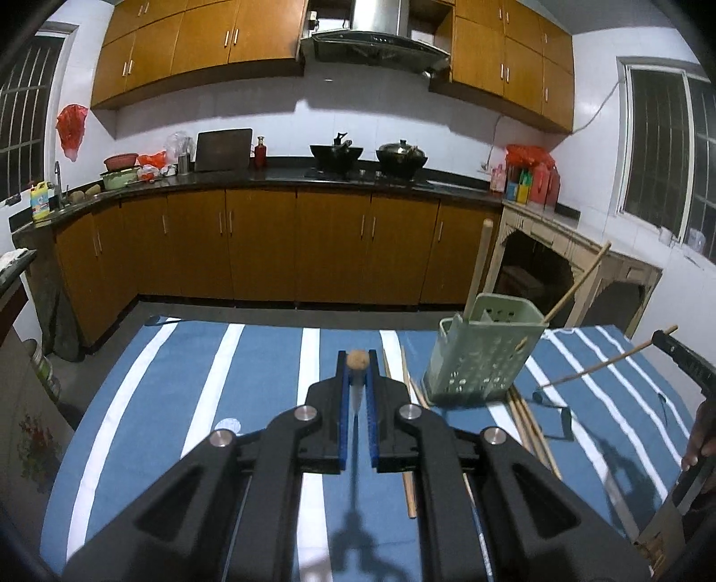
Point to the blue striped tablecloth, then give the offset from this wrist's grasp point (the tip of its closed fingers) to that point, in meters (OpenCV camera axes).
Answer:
(268, 371), offset (-0.127, 0.079, 0.237)

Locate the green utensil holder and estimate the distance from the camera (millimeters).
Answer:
[481, 353], 297 millimeters

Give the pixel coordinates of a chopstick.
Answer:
[358, 359]

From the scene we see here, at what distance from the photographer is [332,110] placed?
5.191 feet

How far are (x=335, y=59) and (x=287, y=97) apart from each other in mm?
429

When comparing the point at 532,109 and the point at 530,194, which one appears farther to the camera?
the point at 530,194

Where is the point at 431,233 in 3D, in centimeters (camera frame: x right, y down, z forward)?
(41.9, -33.1, 149.2)

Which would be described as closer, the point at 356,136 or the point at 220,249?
the point at 220,249

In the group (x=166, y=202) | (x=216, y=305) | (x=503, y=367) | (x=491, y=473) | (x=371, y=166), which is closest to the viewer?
(x=491, y=473)

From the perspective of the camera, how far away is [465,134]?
172.3 cm

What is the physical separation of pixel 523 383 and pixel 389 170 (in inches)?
57.84

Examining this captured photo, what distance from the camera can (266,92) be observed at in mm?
1457

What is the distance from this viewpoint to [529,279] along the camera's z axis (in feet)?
4.166

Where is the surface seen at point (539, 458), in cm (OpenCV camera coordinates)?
(23.7, 21.7, 25.1)

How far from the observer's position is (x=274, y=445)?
6.3 centimetres

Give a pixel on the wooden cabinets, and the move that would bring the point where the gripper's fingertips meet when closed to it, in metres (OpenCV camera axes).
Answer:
[268,241], offset (-0.482, -0.305, 1.287)

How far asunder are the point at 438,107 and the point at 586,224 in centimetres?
138.3

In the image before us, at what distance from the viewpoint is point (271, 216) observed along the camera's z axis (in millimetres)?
1347

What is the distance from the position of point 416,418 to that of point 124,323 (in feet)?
6.272

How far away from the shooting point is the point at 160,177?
4.766 ft

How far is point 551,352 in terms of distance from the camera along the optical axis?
1.519ft
